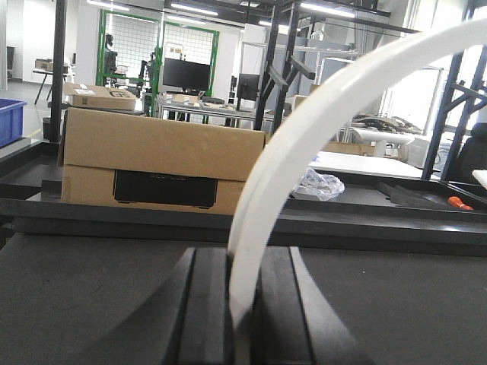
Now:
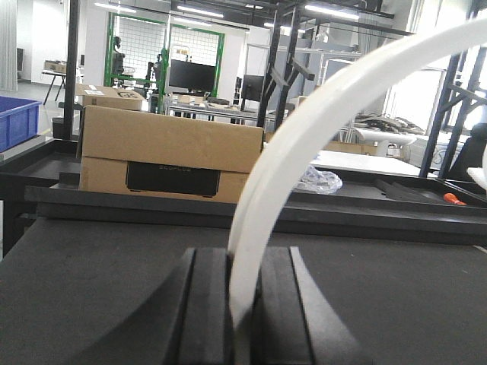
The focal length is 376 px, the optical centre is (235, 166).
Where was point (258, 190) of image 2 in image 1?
moved
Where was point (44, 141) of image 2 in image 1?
[29, 144]
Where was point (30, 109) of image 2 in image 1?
[13, 110]
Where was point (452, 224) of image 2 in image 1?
[465, 234]
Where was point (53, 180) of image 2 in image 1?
[36, 188]
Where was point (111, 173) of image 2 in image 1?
[96, 183]
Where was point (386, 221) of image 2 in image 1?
[396, 232]
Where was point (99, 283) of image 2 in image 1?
[80, 312]
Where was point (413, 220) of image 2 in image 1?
[425, 231]
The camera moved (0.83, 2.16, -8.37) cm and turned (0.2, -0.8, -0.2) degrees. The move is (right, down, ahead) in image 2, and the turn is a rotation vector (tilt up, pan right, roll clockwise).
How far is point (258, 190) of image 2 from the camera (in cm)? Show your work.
Match in image 1: it moved, so can't triangulate
Depth by eye ≈ 8.8 cm
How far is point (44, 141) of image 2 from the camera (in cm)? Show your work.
Match in image 1: (29, 144)
Lens distortion: small
Without the rotation = (29, 144) rotated by (-0.2, 0.8, 0.2) degrees = (36, 145)
Shift in x = 36 − 44 = -8 px, too small to triangulate
Depth by eye ≈ 159.7 cm
